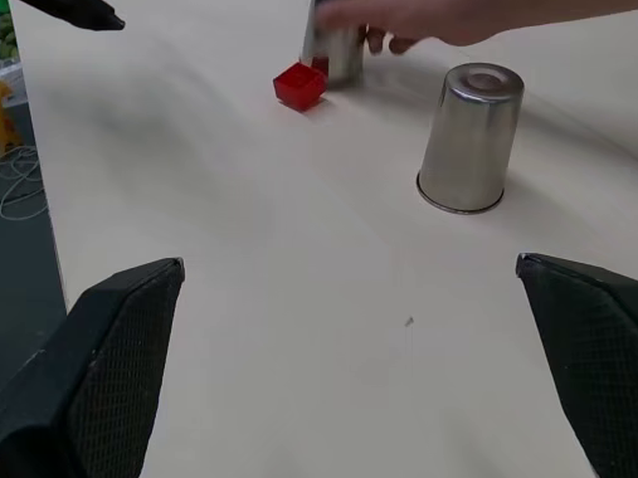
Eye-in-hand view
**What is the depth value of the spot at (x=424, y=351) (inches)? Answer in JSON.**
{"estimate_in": 9.9}

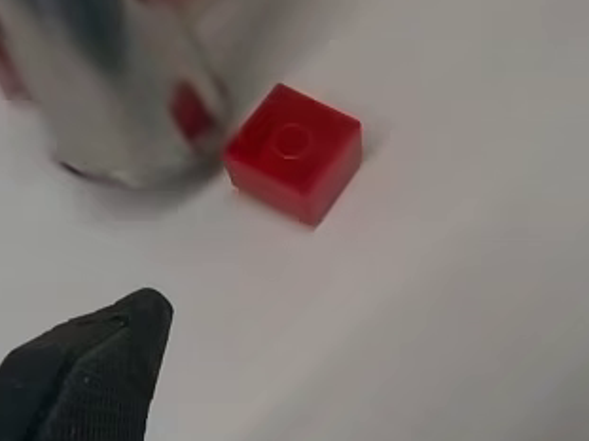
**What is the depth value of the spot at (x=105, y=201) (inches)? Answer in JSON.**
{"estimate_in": 10.6}

